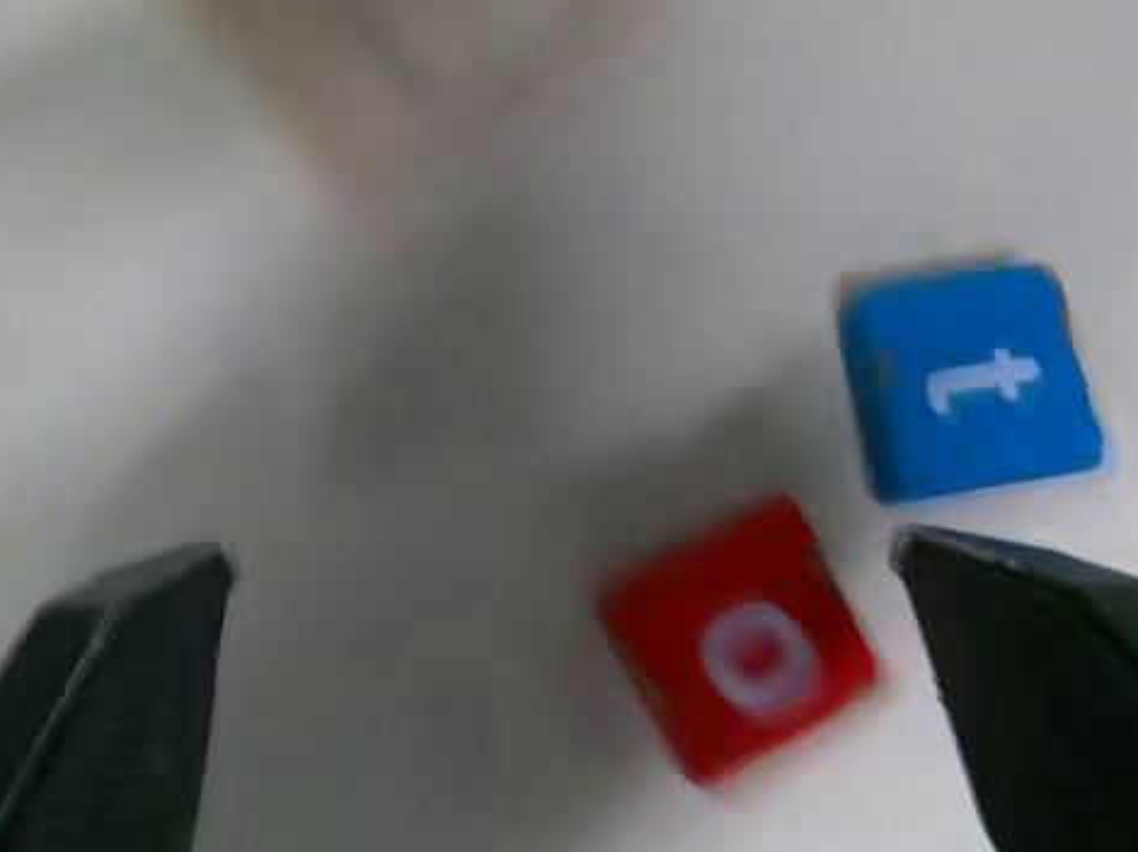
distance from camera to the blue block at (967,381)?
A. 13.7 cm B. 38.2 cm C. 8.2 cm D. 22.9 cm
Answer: A.
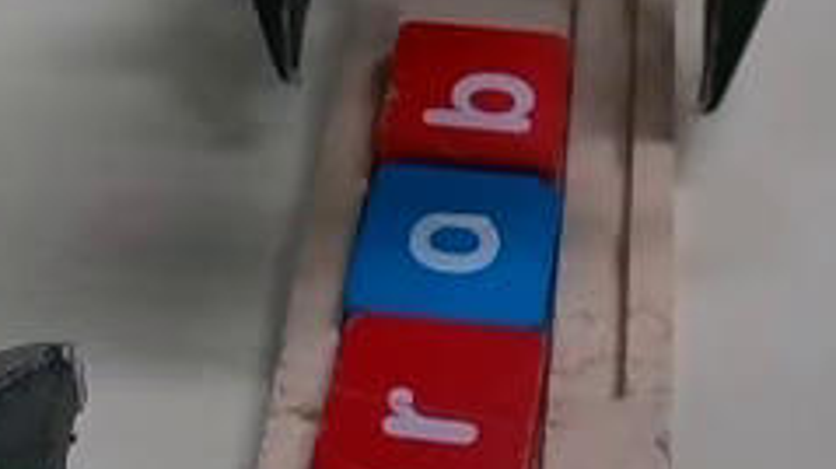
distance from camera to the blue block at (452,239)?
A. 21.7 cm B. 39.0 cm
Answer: A.
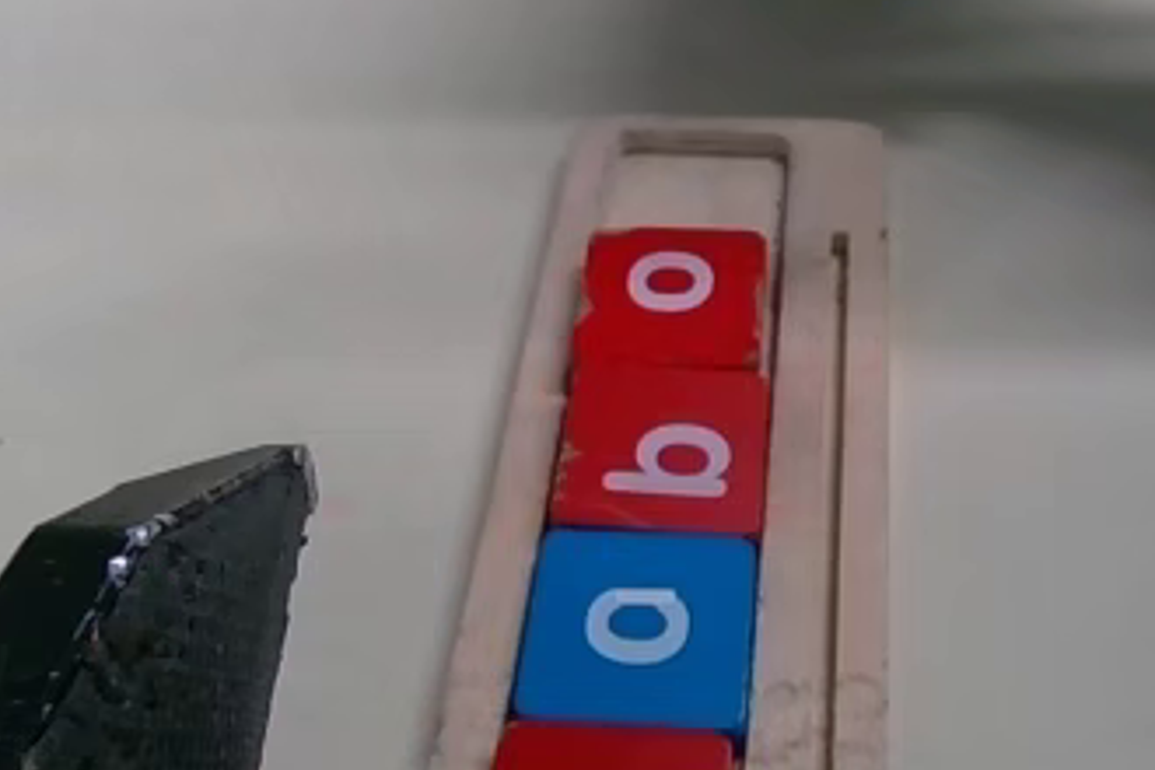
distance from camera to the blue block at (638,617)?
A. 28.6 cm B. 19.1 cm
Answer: B.
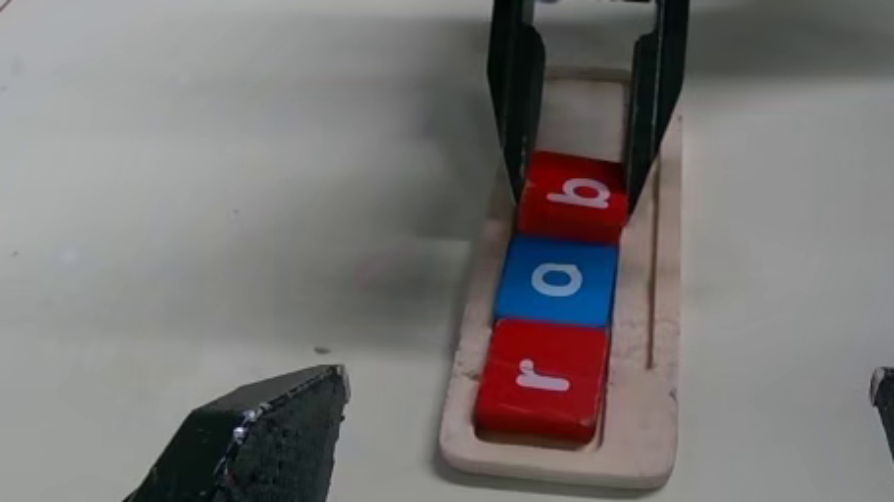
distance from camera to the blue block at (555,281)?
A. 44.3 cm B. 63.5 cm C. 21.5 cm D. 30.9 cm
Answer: C.
